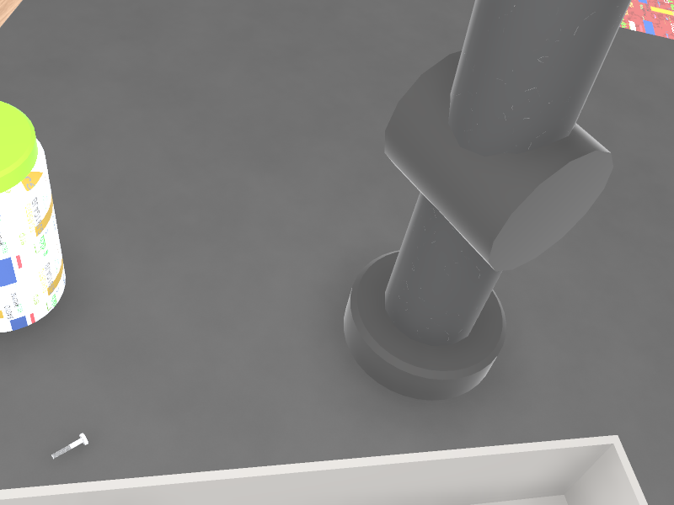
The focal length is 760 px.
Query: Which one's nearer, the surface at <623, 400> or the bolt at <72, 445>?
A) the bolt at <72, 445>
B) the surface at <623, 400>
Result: A
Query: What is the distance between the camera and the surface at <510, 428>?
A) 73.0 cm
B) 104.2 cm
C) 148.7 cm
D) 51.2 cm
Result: D
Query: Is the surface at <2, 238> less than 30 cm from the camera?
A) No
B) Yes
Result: A
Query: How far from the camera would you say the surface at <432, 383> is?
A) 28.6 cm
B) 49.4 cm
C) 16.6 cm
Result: B
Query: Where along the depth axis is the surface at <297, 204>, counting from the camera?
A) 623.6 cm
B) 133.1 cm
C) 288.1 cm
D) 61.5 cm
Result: D
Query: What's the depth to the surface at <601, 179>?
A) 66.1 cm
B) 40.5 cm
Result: B
